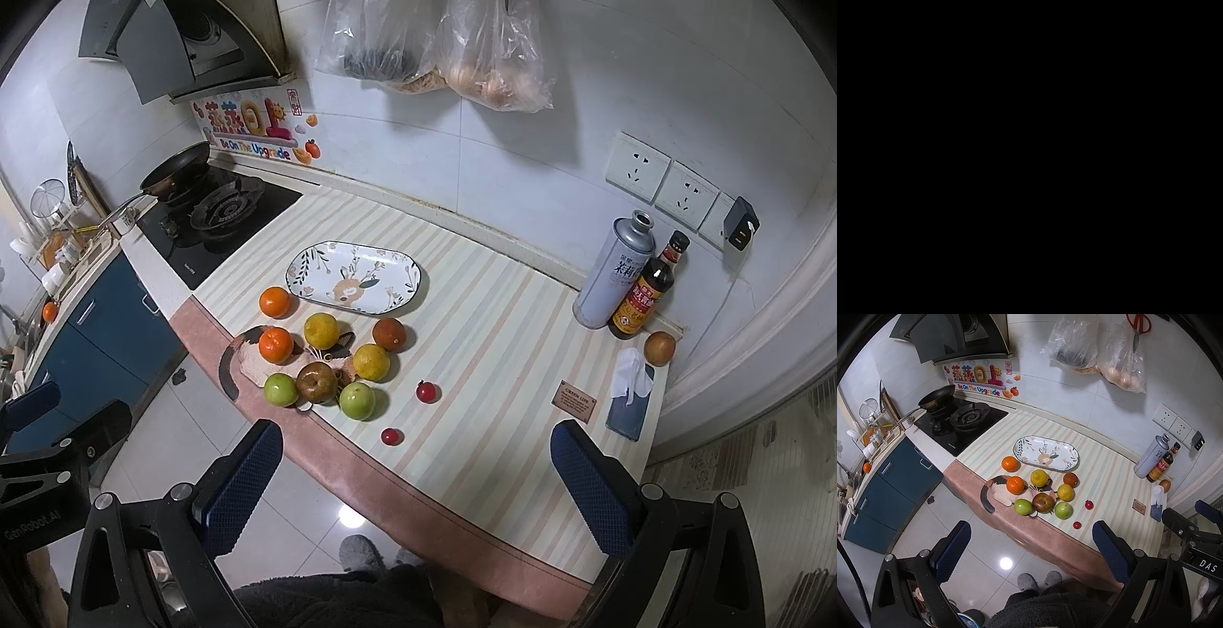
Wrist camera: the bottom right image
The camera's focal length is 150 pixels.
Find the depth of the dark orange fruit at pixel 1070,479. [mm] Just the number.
505

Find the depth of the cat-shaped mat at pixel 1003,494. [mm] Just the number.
529

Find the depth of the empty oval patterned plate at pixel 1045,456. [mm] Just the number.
609

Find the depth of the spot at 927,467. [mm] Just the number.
723

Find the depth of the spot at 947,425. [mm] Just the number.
759

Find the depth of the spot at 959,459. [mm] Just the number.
618

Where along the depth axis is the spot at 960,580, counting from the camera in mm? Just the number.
938

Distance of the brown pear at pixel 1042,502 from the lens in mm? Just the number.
454

